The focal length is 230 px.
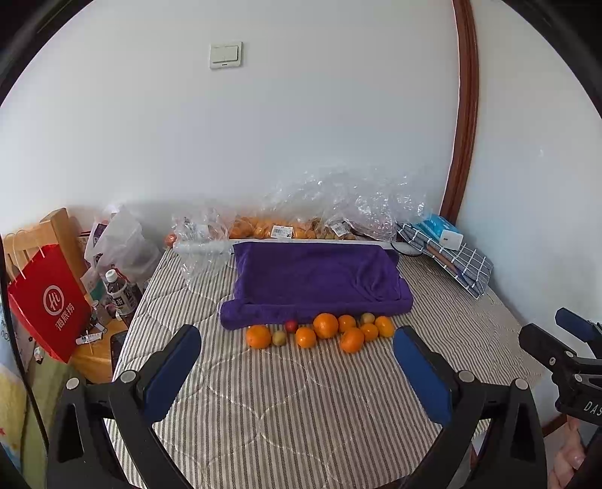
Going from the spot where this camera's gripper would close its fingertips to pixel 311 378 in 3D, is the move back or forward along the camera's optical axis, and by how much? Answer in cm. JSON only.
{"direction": "forward", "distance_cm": 17.8}

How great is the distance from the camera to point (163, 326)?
14.18 inches

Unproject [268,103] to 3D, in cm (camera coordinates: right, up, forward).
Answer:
(-7.7, 42.0, 51.1)

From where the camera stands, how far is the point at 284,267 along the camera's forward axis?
0.518m

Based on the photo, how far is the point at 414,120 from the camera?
1.874 ft

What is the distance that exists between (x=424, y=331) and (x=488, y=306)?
0.256 meters

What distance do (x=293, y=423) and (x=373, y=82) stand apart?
2.652ft

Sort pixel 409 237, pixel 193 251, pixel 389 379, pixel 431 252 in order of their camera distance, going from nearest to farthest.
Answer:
pixel 389 379, pixel 193 251, pixel 431 252, pixel 409 237

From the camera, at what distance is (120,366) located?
10.73 inches

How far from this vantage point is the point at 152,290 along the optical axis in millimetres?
432

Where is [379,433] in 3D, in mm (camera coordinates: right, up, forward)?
(110, -234, 232)

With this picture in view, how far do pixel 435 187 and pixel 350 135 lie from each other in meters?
0.390

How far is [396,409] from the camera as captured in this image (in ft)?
0.858

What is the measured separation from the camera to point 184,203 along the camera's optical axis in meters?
0.626

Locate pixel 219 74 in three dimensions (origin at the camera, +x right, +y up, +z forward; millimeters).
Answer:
(-208, 495, 440)

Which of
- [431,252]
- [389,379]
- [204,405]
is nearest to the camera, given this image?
[204,405]

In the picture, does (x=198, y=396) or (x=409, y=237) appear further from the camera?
(x=409, y=237)

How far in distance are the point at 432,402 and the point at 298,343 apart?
298mm

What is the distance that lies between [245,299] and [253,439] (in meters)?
0.229

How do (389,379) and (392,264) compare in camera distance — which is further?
(392,264)

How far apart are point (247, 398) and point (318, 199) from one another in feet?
1.759

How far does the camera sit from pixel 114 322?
20.54 inches

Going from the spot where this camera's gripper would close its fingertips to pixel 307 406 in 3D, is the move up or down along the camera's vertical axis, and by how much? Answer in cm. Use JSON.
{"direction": "down", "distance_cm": 16.5}

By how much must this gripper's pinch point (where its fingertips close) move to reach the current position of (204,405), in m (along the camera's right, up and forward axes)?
(-0.128, -0.166, 0.124)

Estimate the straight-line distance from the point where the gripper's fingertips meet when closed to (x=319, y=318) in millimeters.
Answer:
246

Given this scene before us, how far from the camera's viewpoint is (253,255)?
509 mm

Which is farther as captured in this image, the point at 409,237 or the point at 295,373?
the point at 409,237
